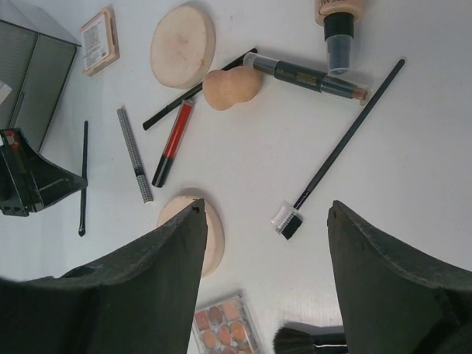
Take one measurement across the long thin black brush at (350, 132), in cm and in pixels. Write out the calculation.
Real span ~ 17.5 cm
Edge pixels: (279, 232), (403, 59)
Span in pixels = sqrt((403 - 279)**2 + (232 - 59)**2) = 213 px
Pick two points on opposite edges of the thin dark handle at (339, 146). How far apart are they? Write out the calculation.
Real span ~ 14.8 cm
Edge pixels: (295, 208), (404, 58)
Span in pixels = sqrt((404 - 295)**2 + (208 - 58)**2) = 185 px
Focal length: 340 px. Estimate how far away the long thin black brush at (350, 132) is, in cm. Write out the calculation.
Distance = focal length * real span / span in pixels = 340 * 17.5 / 213 = 27.9 cm
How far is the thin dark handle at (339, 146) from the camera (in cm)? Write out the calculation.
Distance = focal length * real span / span in pixels = 340 * 14.8 / 185 = 27.2 cm
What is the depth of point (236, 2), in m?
0.34
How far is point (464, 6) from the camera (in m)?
0.23
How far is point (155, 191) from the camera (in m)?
0.40
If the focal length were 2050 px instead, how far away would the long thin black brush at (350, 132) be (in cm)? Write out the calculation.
Distance = focal length * real span / span in pixels = 2050 * 17.5 / 213 = 168.4 cm
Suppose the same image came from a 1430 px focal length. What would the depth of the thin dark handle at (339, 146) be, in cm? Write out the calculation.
Distance = focal length * real span / span in pixels = 1430 * 14.8 / 185 = 114.4 cm
